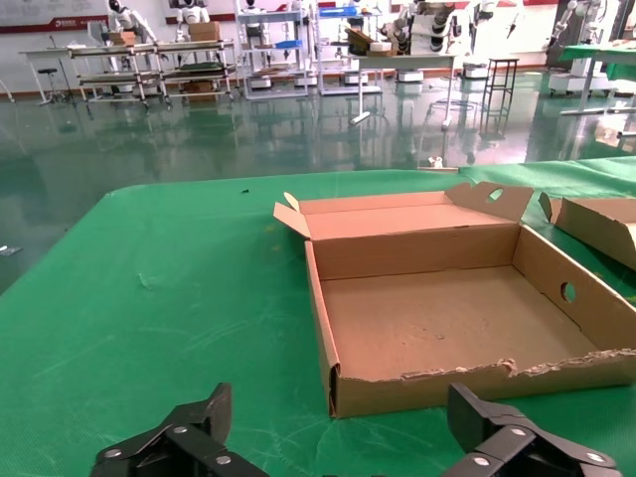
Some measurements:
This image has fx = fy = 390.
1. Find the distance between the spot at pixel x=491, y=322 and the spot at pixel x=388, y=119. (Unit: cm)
Around 369.3 centimeters.
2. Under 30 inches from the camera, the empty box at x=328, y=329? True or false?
True.
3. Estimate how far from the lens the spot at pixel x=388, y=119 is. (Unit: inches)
Around 150.3 inches.
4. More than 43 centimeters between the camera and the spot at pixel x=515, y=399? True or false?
False.
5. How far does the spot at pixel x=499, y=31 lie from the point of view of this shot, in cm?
Around 442.3 centimeters.
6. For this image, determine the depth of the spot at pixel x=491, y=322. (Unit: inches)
Around 14.9 inches.
